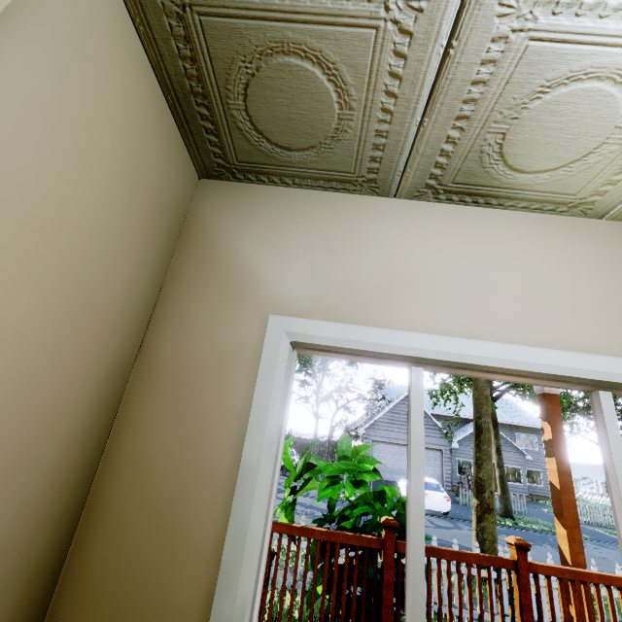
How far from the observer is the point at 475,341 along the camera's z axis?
1262 millimetres

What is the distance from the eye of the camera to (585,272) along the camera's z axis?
140cm

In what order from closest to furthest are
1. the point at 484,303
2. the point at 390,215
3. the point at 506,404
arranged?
the point at 484,303 < the point at 390,215 < the point at 506,404

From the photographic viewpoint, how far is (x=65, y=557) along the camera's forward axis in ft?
3.28

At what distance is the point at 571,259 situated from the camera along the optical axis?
142 cm

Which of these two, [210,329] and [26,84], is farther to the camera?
[210,329]

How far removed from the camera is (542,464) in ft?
94.4

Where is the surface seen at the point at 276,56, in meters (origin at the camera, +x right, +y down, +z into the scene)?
(-0.12, -0.85, 1.04)

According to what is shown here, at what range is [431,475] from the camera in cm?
2144

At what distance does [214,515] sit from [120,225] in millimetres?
1030

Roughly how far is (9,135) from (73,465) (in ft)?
3.04

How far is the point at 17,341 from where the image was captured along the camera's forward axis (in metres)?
0.75

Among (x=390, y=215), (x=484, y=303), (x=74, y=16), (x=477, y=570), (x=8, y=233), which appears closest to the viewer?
(x=8, y=233)

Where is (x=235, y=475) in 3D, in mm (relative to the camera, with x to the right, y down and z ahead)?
(-264, 577, 1089)

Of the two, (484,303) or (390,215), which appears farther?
(390,215)

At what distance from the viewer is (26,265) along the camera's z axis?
75cm

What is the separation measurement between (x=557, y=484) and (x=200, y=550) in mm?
4298

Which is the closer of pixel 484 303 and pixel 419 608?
pixel 419 608

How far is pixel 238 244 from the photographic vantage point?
4.76 ft

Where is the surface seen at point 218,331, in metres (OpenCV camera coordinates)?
(-0.38, 0.09, 1.29)

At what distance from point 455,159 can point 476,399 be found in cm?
912

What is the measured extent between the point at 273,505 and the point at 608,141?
71.7 inches

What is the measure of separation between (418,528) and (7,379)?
4.19 ft
